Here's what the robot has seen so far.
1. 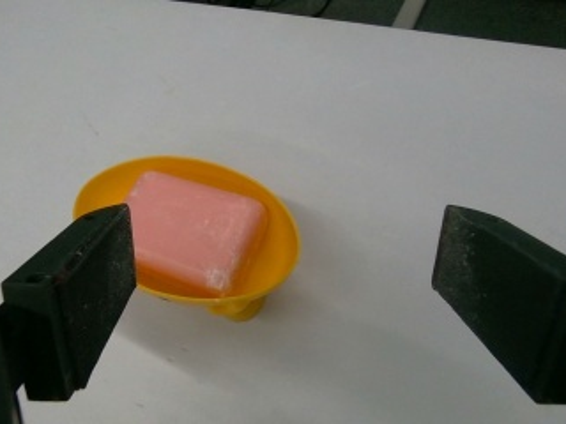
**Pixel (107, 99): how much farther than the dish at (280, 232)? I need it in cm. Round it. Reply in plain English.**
I'd say 13 cm.

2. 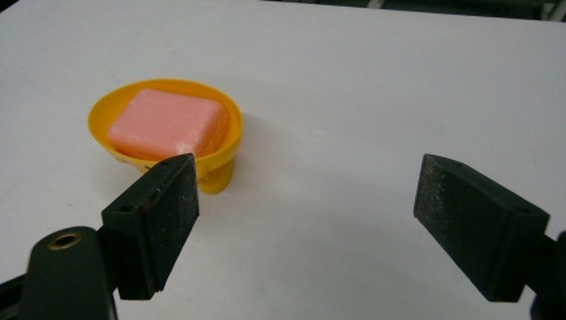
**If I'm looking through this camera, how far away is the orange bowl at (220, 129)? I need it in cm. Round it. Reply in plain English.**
Depth: 21 cm.

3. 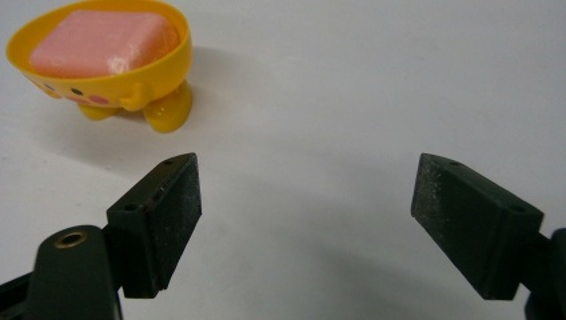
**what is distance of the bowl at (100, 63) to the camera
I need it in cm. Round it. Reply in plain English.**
Close to 16 cm.

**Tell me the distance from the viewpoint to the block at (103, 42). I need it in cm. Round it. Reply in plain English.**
The block at (103, 42) sits about 16 cm away.

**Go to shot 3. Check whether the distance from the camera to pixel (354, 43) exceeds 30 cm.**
no

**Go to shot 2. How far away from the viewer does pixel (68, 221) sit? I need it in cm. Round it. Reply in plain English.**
It's roughly 23 cm from the lens.

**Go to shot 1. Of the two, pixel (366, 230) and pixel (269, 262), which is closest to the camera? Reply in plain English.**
It looks like pixel (269, 262) is nearer.

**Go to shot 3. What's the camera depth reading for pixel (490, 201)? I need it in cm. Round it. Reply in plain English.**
The depth is 7 cm.

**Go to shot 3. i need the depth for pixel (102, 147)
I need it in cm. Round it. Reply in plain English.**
Roughly 20 cm.

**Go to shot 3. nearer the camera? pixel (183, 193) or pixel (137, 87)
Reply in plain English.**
Looks like pixel (183, 193).

